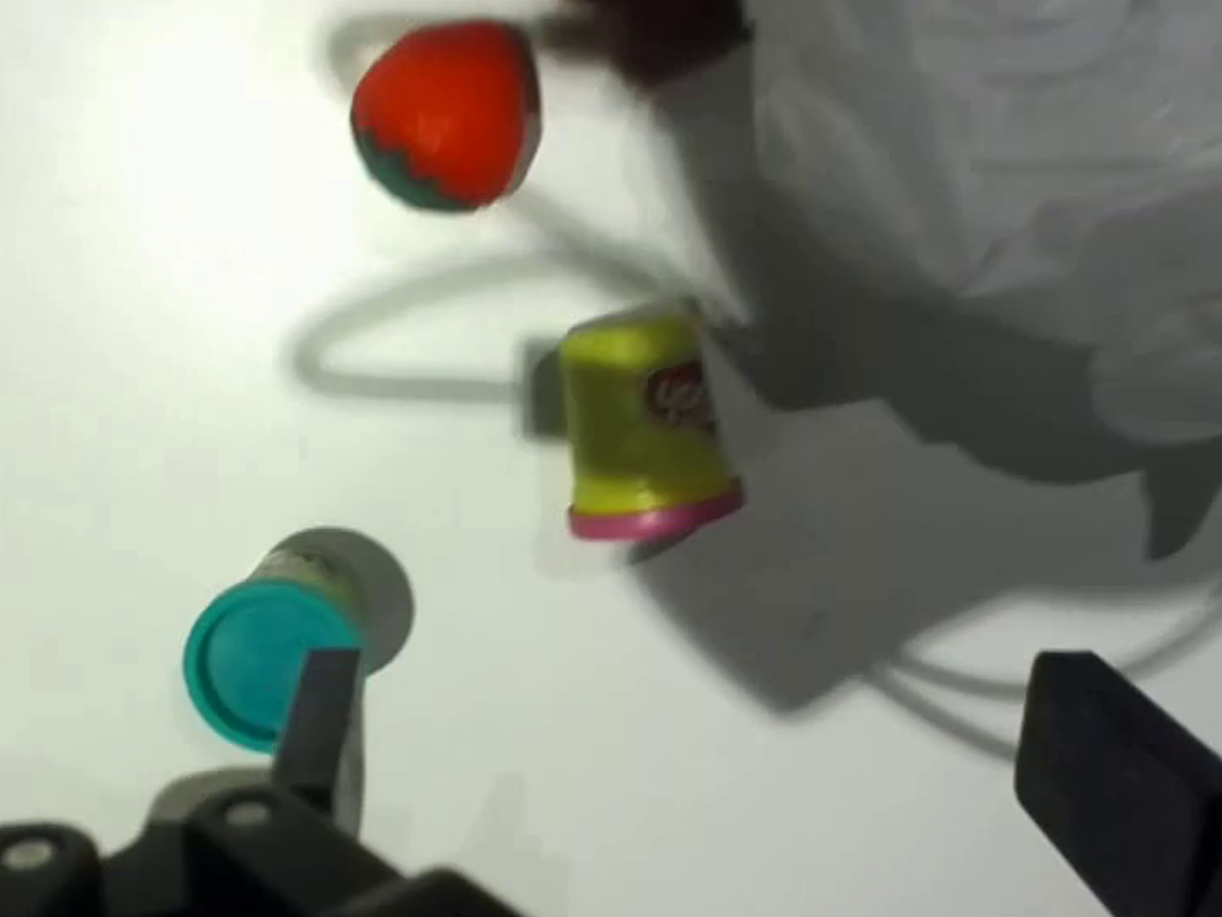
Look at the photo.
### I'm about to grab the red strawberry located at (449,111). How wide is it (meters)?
about 0.051m

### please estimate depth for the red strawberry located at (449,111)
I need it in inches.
about 11.5in

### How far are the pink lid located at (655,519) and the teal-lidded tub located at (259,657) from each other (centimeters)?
about 11.5cm

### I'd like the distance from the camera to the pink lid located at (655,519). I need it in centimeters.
about 33.0cm

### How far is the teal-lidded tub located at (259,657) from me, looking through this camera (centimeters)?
about 34.1cm

